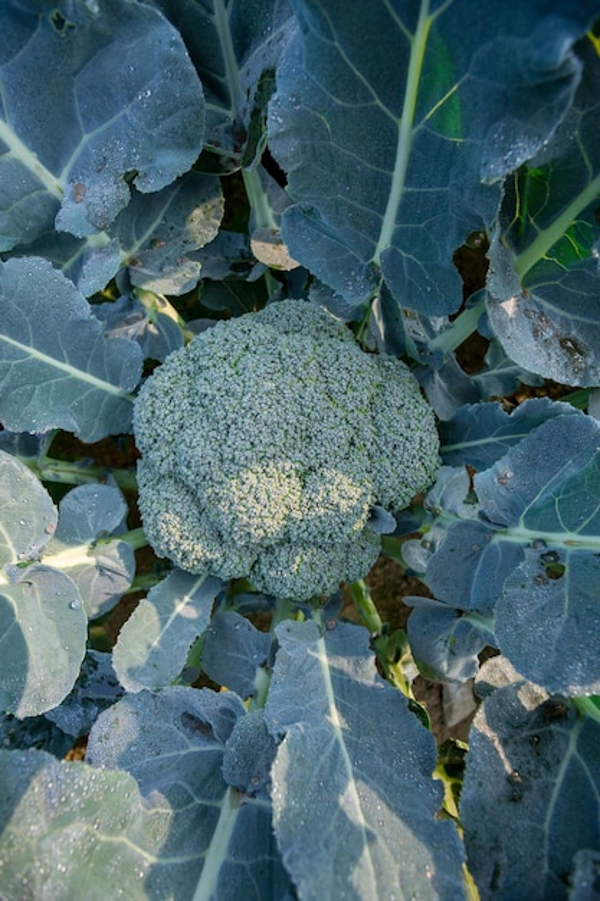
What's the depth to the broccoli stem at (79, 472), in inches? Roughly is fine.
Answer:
Around 21 in
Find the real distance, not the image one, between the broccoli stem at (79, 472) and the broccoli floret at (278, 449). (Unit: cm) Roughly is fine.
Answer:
Around 13 cm
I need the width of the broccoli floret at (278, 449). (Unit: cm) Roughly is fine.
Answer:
Around 14 cm
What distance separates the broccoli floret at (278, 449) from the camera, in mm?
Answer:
Around 461 mm
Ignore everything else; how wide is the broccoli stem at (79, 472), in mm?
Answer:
Around 12 mm
